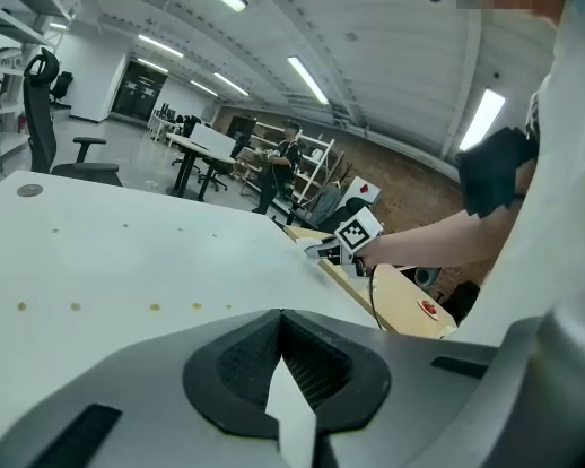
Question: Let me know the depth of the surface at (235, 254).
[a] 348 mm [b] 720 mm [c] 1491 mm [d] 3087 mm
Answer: a

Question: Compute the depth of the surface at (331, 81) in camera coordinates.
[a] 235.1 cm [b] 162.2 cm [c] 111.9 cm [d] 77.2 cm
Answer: a

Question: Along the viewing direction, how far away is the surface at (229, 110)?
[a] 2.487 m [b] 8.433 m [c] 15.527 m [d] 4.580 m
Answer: d

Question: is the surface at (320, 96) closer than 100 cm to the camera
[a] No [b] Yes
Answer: a

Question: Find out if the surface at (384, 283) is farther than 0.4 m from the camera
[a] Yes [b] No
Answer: a

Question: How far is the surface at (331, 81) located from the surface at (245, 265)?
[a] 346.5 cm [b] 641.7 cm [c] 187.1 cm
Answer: a

